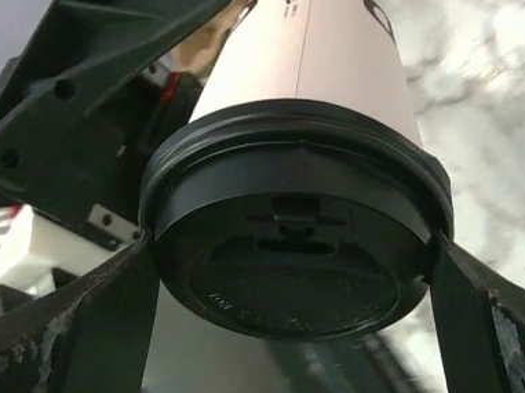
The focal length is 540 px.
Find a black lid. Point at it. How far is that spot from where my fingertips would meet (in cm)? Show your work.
Where the fingertips would meet: pixel (295, 251), depth ~ 14.9 cm
Black lid: pixel (294, 214), depth ~ 12.1 cm
Forward = object depth - fingertip depth = 12.1 - 14.9 = -2.8 cm
Right of the fingertips ~ 0.1 cm
Down from the fingertips ~ -1.2 cm
Distance = sqrt(forward**2 + right**2 + down**2) = sqrt((-2.8)**2 + 0.1**2 + (-1.2)**2) = 3.0 cm
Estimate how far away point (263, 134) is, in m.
0.122
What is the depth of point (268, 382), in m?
0.607
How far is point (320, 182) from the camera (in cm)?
11.8
